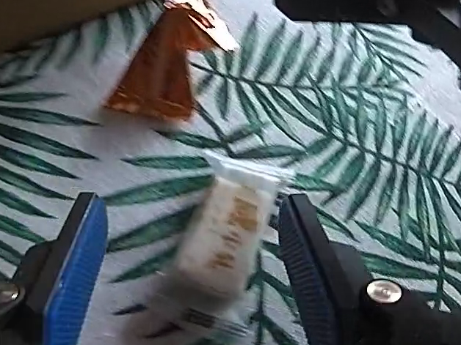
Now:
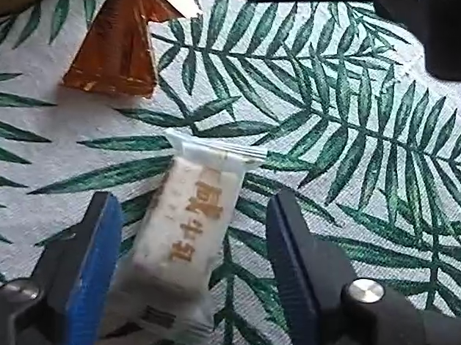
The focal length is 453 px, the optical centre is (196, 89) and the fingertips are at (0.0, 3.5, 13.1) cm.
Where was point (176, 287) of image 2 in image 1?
[216, 292]
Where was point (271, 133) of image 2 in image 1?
[298, 157]
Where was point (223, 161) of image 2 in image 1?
[258, 180]
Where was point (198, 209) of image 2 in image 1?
[237, 222]
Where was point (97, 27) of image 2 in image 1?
[142, 55]
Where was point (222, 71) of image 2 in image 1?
[253, 98]
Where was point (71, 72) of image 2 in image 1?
[115, 94]
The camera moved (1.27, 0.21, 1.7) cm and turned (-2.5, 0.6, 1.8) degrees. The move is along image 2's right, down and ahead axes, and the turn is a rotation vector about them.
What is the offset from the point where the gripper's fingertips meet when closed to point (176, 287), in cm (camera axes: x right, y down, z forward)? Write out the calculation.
Same point in image 1: (216, 292)
Lens distortion: too large to triangulate
Depth ~ 11.8 cm
Right of the camera ~ -0.6 cm
Down from the camera ~ 5.6 cm
Offset = (right, down, depth) - fingertips = (-0.6, 5.6, 11.8) - (0.0, 3.5, 13.1) = (-0.6, 2.1, -1.3) cm
If I closed now, would that point be between the fingertips? maybe
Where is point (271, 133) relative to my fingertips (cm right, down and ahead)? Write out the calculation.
Same point in image 1: (298, 157)
Lens distortion: too large to triangulate
Depth ~ 17.1 cm
Right of the camera = (x - centre x) * depth / focal length = (271 - 196) * 17.1 / 453 = 2.8 cm
Down from the camera = (y - centre y) * depth / focal length = (133 - 89) * 17.1 / 453 = 1.7 cm
Offset = (right, down, depth) - fingertips = (2.8, 1.7, 17.1) - (0.0, 3.5, 13.1) = (2.8, -1.8, 4.0) cm
If I closed now, would that point be between the fingertips? no
